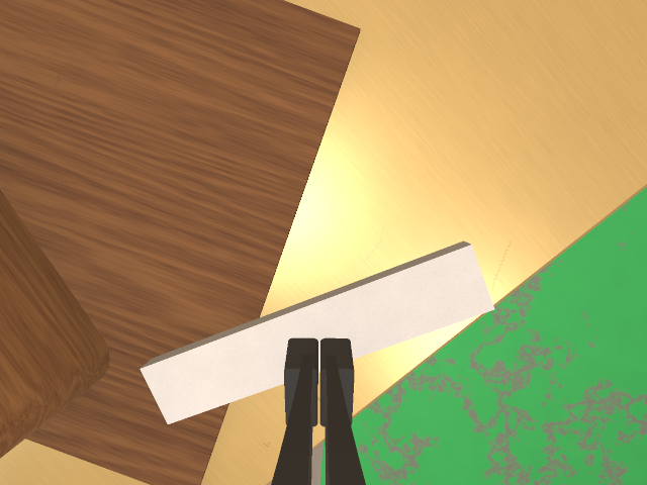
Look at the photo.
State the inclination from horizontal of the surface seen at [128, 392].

0 degrees

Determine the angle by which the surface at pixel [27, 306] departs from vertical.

0 degrees

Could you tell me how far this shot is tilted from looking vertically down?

9 degrees

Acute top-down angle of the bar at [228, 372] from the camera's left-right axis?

22 degrees

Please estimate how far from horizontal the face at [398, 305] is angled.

0 degrees

